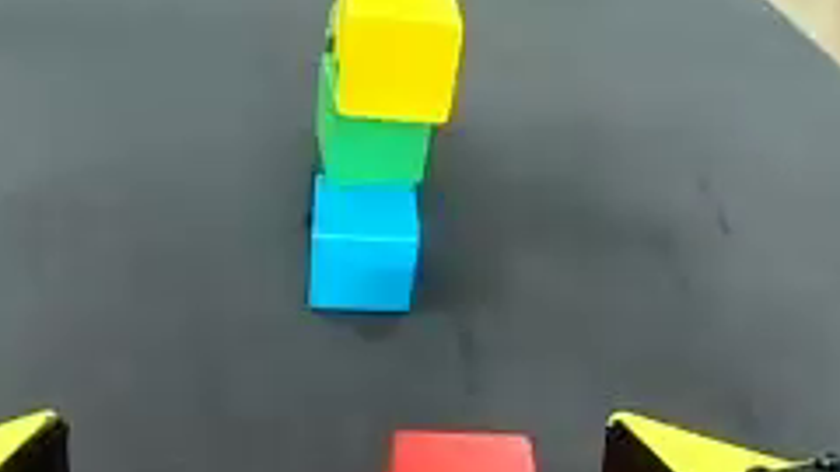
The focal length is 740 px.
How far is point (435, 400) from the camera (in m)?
0.193
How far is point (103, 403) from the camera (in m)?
0.181
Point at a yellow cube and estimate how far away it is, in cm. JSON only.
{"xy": [397, 15], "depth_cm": 18.3}
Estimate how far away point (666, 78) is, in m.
0.378
